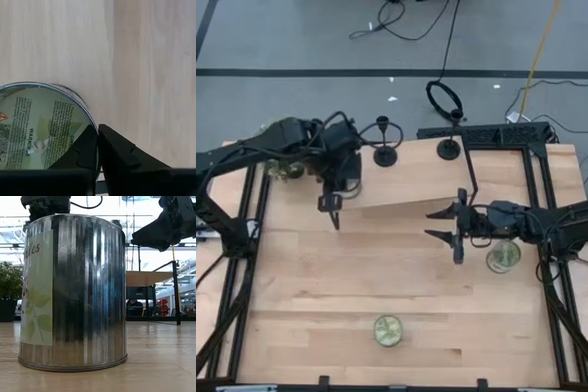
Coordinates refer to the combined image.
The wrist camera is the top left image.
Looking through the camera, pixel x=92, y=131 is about 9.3 cm away.
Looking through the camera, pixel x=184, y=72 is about 33.2 cm away.
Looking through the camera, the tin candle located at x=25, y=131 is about 12.4 cm away.
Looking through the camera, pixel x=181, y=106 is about 33.4 cm away.
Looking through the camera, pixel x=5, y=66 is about 16.4 cm away.
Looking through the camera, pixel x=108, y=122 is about 32.3 cm away.
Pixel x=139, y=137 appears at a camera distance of 32.9 cm.
